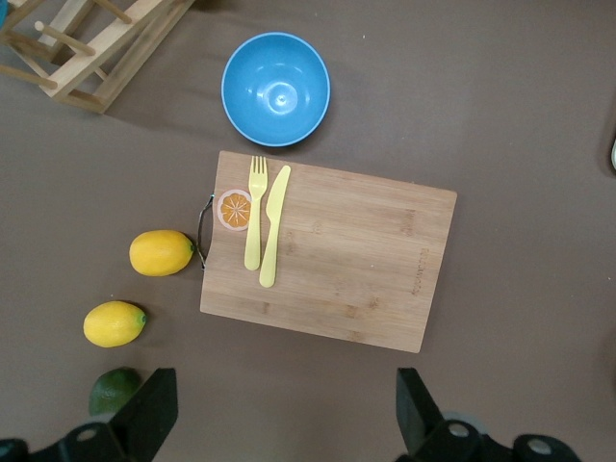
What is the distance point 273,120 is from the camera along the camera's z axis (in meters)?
0.501

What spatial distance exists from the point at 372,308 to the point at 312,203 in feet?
0.569

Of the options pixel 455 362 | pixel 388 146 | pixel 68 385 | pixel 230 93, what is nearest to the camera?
pixel 230 93

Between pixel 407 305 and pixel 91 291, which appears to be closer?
pixel 407 305

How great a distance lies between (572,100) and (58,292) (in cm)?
78.9

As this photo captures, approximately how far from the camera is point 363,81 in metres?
0.501

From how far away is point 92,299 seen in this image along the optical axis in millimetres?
573

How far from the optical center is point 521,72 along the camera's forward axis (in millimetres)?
487

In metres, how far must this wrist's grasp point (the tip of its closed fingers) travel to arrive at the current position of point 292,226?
0.369

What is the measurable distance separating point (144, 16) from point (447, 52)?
383 mm

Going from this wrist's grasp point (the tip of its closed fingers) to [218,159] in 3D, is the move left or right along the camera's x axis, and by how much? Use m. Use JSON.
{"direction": "left", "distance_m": 0.122}

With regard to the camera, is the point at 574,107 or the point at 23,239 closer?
the point at 574,107

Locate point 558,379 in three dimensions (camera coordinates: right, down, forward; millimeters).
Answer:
(368, 215, 549)

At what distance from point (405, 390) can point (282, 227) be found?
0.405 m

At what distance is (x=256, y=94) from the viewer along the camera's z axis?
496 mm

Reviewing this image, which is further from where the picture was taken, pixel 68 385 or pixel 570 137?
pixel 68 385

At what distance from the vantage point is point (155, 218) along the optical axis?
0.547 meters

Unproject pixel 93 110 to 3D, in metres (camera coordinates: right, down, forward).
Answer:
(-0.298, -0.172, 0.508)

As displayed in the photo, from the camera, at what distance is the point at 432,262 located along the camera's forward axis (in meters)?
0.522

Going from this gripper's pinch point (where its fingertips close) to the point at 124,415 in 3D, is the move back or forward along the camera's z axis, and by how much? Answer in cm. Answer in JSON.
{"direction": "back", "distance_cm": 4.9}

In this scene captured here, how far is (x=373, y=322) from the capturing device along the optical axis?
0.540 m

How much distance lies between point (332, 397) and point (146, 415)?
1.635ft

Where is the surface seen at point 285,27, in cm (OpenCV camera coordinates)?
(-3.4, -27.8, 49.6)

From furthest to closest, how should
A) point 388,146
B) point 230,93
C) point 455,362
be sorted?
point 455,362
point 388,146
point 230,93

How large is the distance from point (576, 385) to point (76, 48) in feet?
2.620

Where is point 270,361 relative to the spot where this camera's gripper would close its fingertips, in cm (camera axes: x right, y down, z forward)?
(-5.1, 13.1, 40.7)

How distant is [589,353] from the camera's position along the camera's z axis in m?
0.540
